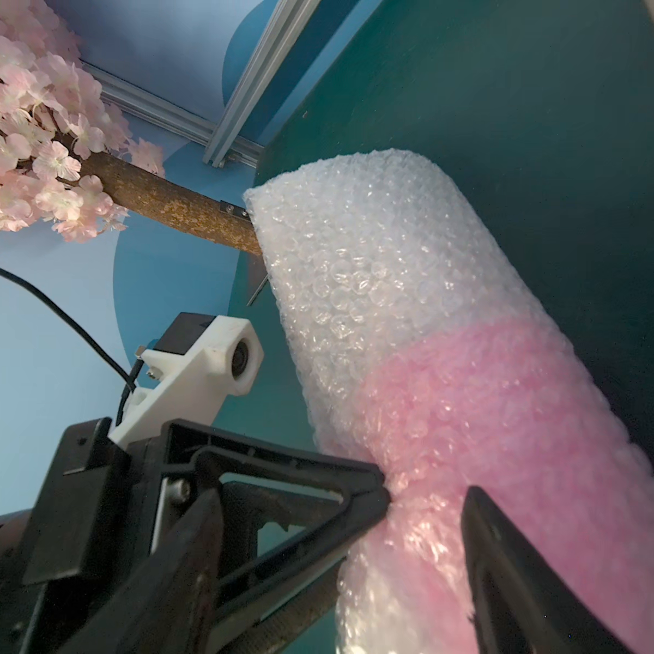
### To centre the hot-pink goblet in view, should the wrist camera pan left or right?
right

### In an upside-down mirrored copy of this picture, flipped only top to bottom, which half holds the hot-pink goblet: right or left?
right

